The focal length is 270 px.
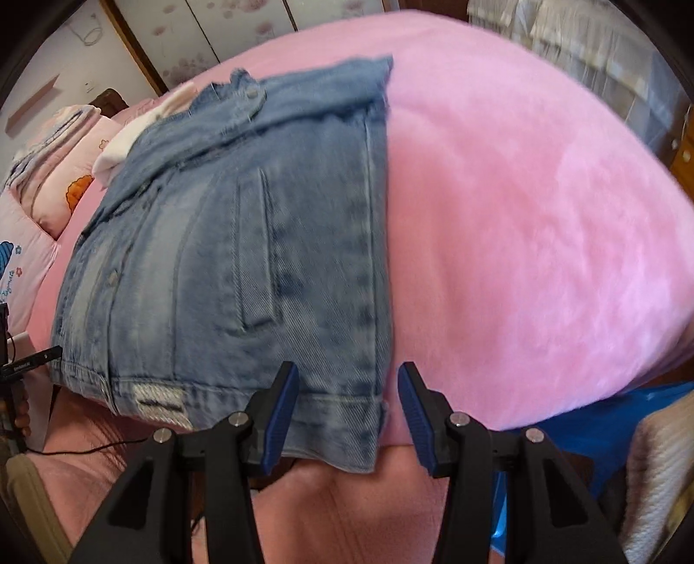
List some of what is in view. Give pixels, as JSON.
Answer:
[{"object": "blue bag", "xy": [607, 434]}]

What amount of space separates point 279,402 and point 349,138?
18.0 cm

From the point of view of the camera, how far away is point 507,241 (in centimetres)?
11.4

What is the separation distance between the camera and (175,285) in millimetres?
154

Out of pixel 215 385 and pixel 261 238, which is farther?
pixel 261 238

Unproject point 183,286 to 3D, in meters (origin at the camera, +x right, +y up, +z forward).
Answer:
(-0.109, 0.008, 0.151)

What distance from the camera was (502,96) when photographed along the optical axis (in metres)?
0.175

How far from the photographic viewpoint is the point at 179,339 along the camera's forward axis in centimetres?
14.0

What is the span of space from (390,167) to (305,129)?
96mm

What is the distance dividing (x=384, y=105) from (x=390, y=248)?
0.163 metres

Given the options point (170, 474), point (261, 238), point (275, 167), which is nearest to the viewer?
point (170, 474)

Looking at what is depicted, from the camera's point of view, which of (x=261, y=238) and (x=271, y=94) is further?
(x=271, y=94)

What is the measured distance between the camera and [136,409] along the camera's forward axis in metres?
0.136

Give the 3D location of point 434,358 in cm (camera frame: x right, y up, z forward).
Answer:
(3.7, -2.6, 10.7)

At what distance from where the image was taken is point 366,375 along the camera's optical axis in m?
0.111

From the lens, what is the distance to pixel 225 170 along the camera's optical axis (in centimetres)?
19.3

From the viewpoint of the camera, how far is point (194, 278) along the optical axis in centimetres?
15.0

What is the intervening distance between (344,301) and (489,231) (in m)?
0.082
